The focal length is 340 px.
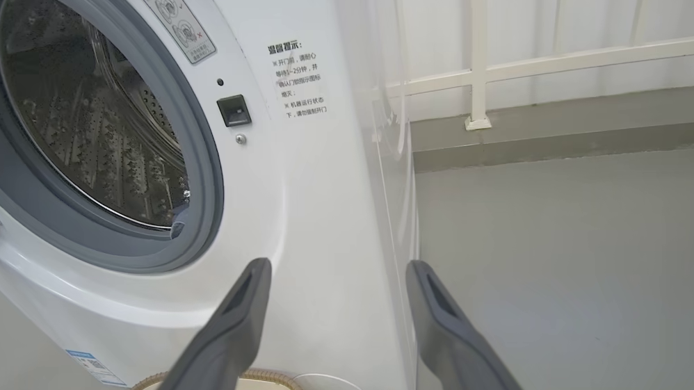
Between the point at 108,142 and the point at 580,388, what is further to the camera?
the point at 108,142

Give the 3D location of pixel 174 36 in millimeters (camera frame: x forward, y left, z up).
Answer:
(217, 111, 102)

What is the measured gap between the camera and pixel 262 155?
0.24m

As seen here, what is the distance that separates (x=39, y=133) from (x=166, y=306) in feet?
0.94

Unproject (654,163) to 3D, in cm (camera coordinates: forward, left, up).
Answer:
(71.5, -62.8, 6.5)

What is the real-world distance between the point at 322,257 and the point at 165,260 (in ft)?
0.58

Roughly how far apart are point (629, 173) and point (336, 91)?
76.9 centimetres

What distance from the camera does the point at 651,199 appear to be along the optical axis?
0.64 meters

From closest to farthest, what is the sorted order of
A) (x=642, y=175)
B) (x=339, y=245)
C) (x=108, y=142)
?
1. (x=339, y=245)
2. (x=108, y=142)
3. (x=642, y=175)

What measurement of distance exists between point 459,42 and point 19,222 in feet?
2.76

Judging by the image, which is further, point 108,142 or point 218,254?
point 108,142

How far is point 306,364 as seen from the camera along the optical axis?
1.189ft

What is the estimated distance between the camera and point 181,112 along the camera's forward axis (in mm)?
240

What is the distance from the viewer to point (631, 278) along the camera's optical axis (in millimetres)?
514

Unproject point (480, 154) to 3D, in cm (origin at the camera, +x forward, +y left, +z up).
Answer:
(81.9, -31.0, 9.3)

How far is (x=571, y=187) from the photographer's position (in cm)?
71.0

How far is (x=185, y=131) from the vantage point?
0.24m

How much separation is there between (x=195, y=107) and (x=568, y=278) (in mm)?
573

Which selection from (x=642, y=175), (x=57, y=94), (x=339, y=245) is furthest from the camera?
(x=642, y=175)

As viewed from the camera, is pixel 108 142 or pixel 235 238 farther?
pixel 108 142

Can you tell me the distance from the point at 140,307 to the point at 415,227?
424 mm

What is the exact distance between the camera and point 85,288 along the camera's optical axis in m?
0.41

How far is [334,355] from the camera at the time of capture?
1.123ft
